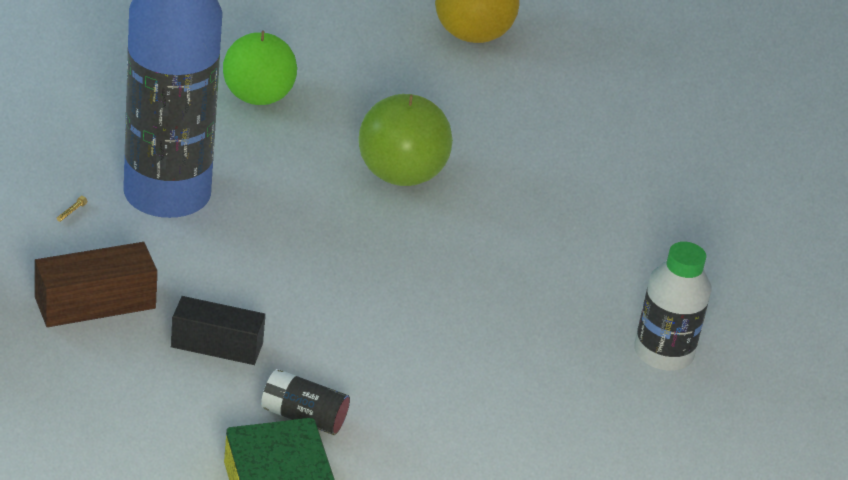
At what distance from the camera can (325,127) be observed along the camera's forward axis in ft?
6.58

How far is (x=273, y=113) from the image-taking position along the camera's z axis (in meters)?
2.01

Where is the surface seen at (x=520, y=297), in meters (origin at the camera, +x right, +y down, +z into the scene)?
(0.081, 0.048, 1.850)

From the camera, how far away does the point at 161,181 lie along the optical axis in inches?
73.01

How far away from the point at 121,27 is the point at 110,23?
12mm

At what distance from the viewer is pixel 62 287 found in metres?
1.74

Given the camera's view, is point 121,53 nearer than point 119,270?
No

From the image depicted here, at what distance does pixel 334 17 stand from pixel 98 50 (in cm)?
23.8

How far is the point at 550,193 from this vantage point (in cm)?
196.5

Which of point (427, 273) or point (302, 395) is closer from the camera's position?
point (302, 395)

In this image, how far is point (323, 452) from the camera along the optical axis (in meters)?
1.63

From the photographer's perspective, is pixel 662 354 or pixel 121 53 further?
pixel 121 53

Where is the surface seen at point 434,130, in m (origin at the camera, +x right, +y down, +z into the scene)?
(0.009, -0.095, 1.908)

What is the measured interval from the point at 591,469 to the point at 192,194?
16.89 inches

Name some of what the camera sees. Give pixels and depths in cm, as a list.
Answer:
- bottle [674, 309]: 175.8 cm
- battery [305, 401]: 168.2 cm

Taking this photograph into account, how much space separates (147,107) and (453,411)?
14.15 inches

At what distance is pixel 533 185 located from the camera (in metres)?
1.97

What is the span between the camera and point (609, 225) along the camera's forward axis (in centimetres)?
193.9
